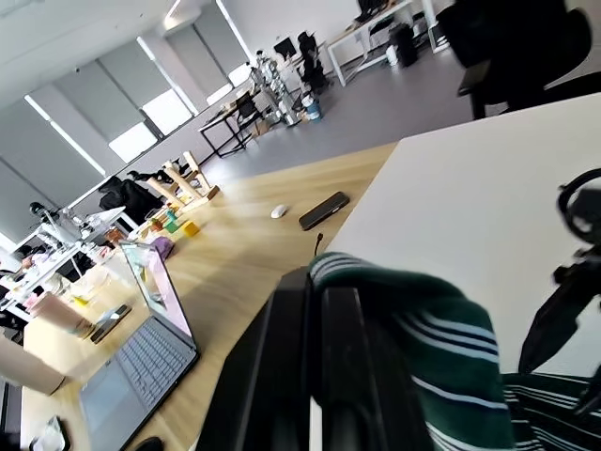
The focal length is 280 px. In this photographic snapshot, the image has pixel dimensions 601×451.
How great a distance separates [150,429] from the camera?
19.60 inches

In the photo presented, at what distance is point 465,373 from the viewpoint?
9.5 centimetres

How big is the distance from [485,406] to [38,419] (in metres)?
1.018

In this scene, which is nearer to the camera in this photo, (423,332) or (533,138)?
(423,332)

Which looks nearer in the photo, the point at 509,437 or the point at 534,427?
the point at 509,437

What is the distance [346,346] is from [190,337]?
0.616 metres

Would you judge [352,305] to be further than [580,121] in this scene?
No

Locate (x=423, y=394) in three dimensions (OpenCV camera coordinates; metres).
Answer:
(0.040, 0.052, 0.099)

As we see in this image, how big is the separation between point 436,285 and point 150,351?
724 mm

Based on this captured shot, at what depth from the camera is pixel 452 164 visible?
1.923ft

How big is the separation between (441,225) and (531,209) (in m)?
0.123

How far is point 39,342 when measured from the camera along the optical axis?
3.504 ft

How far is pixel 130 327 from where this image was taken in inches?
31.29

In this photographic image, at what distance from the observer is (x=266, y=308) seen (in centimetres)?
7.7

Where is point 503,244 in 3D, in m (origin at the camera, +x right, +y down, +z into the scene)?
(0.280, 0.000, 0.406)

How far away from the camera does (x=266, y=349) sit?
2.57 inches

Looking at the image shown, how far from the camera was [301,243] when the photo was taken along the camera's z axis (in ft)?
2.208

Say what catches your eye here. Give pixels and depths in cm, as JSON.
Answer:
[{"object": "laptop", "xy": [141, 362], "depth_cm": 64.5}]
